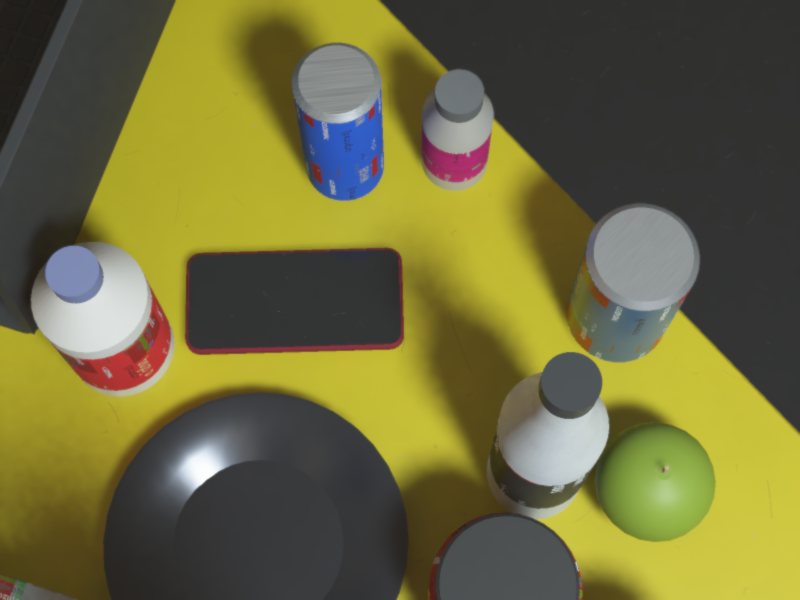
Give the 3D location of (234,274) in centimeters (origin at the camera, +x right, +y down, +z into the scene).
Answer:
(-10.9, -1.7, 98.1)

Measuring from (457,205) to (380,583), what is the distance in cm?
25.9

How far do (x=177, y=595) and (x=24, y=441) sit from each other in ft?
0.469

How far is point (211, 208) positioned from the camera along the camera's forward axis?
3.294 feet

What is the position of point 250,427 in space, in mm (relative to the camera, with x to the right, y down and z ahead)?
(-95, 81, 946)

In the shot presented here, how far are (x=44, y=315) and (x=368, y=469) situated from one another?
22.2 cm

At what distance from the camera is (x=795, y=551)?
0.932 meters

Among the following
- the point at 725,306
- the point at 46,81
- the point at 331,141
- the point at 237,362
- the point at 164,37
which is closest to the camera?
the point at 46,81

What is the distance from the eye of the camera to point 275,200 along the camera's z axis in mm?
1006

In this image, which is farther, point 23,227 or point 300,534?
point 300,534

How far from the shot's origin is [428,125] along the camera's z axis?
937 mm

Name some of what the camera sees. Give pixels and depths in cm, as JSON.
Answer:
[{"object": "can", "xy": [631, 282], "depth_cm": 85.8}]

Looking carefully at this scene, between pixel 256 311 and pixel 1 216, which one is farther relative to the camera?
pixel 256 311

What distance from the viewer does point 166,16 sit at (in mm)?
1036

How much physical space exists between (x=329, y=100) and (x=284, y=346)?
17.4 cm

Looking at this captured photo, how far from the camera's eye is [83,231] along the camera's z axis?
1000mm

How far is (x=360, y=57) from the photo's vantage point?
889 millimetres

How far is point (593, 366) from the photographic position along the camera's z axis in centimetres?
73.0
